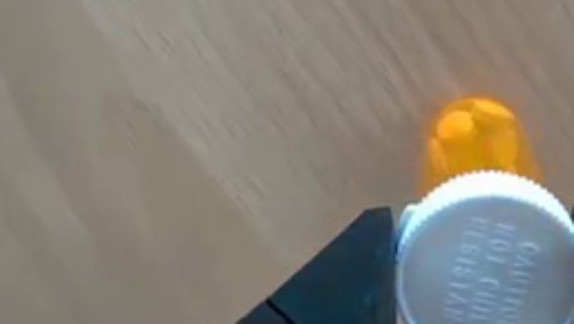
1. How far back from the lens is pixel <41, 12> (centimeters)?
15.9 centimeters
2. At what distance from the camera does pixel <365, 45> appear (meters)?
0.154 meters
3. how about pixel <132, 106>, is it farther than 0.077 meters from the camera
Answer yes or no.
yes
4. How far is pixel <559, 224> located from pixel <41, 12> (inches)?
4.5 inches
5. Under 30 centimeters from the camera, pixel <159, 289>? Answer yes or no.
yes
